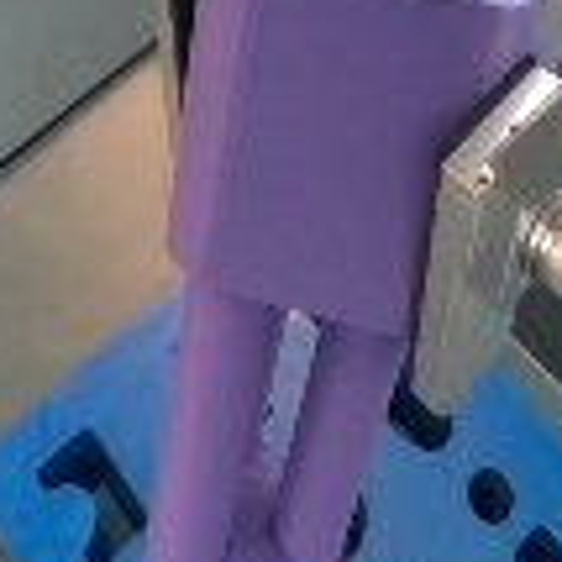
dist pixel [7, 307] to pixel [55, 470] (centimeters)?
about 11.6 centimeters
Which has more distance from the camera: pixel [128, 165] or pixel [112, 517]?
pixel [128, 165]
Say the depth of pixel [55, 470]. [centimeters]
about 39.4 centimeters
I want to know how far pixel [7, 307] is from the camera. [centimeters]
about 48.1 centimeters
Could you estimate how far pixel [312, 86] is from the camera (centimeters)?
about 11.5 centimeters
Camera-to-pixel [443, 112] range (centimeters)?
about 11.4 centimeters
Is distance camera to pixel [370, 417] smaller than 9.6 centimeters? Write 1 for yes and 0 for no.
0
